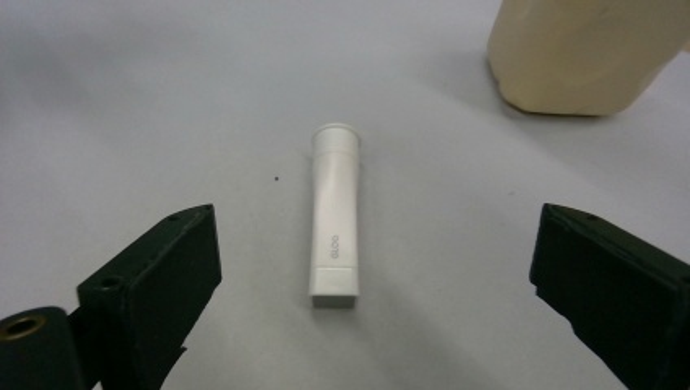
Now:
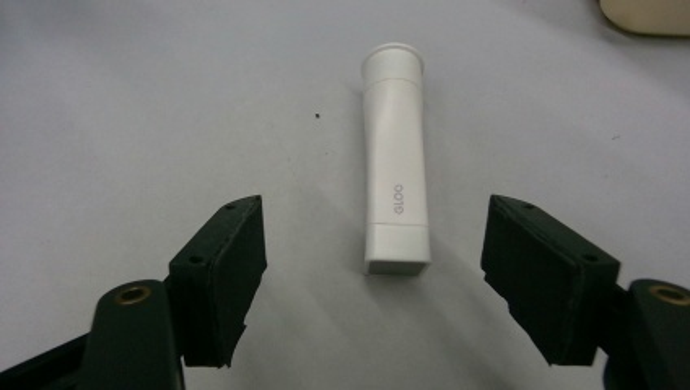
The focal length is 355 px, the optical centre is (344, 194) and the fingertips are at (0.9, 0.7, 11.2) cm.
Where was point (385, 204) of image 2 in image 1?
[325, 251]
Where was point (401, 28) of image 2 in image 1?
[345, 106]
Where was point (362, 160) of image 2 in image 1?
[312, 214]
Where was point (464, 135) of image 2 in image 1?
[395, 194]
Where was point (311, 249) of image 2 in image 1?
[268, 289]
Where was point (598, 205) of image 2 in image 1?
[496, 247]
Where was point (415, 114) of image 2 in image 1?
[351, 180]
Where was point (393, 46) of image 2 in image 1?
[334, 125]
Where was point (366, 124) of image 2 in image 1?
[313, 187]
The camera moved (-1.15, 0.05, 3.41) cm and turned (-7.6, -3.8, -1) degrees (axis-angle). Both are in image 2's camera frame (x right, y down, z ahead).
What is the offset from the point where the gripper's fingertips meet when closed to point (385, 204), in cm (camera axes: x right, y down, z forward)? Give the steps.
In image 1: (325, 251)
Lens distortion: small
Corrected for the turn = (325, 251) rotated by (7.6, 3.8, 1) degrees = (348, 203)
Parallax in x = 348 - 385 = -37 px
Pixels from centre = 348 - 344 = 4 px
Depth = (focal length × move right - pixels from centre × move ahead) / parallax = (355 × (-1.15) - 4 × 3.41) / (-37) = (-408.25 - 13.64) / (-37) = -421.89 / (-37) = 11.4 cm
Right of the camera = (x - centre x) × depth / focal length = (385 - 344) × 11.4 / 355 = 1.3 cm
Down from the camera = (y - centre y) × depth / focal length = (204 - 194) × 11.4 / 355 = 0.3 cm
From the fingertips = (right, down, depth) - fingertips = (1.3, 0.3, 11.4) - (0.9, 0.7, 11.2) = (0.4, -0.4, 0.2) cm
If I closed now, would that point be between the fingertips? yes
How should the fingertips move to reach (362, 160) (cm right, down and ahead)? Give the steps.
In image 1: (312, 214)
Lens distortion: small
Corrected for the turn = (312, 214) rotated by (7.6, 3.8, 1) degrees = (336, 166)
Parallax in x = 336 - 362 = -26 px
Pixels from centre = 336 - 344 = -8 px
Depth = (focal length × move right - pixels from centre × move ahead) / parallax = (355 × (-1.15) - (-8) × 3.41) / (-26) = (-408.25 - (-27.28)) / (-26) = -380.97 / (-26) = 14.7 cm
Right of the camera = (x - centre x) × depth / focal length = (362 - 344) × 14.7 / 355 = 0.7 cm
Down from the camera = (y - centre y) × depth / focal length = (160 - 194) × 14.7 / 355 = -1.4 cm
From the fingertips = (right, down, depth) - fingertips = (0.7, -1.4, 14.7) - (0.9, 0.7, 11.2) = (-0.2, -2.1, 3.5) cm
If I closed now, would that point be between the fingertips? no
